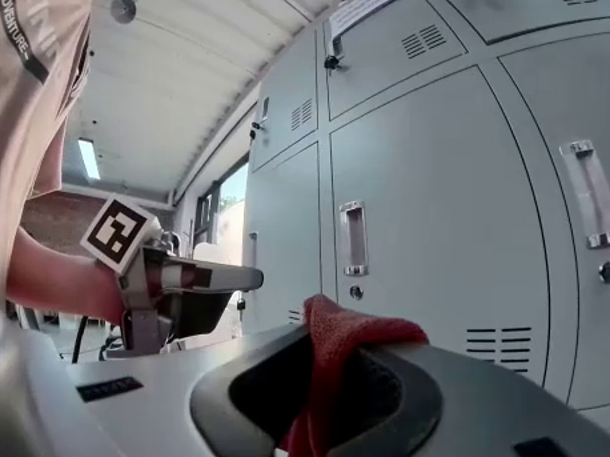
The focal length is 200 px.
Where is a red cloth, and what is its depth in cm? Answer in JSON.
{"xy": [338, 329], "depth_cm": 8.5}
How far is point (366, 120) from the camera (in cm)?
30.3
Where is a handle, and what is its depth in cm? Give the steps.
Position in the image: (353, 221)
Opposite edges: (351, 203), (356, 274)
Span in the image = √((356 - 351)² + (274 - 203)²) = 71 px
Actual span ≈ 10.5 cm
Depth = focal length × actual span / span in the image = 200 × 10.5 / 71 = 29.6 cm
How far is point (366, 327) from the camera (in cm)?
8.3
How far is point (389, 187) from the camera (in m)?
0.262
